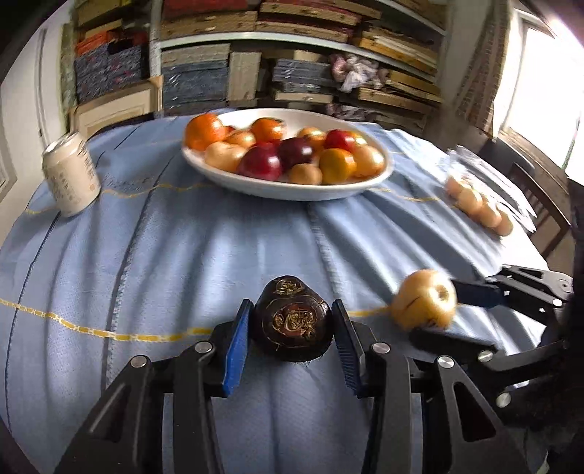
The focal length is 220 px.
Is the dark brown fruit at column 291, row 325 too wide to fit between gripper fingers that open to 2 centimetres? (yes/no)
yes
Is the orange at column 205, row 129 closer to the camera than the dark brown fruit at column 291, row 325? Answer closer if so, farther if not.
farther
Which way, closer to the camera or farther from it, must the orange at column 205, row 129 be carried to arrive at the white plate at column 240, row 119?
farther
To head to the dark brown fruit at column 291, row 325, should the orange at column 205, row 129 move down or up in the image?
down
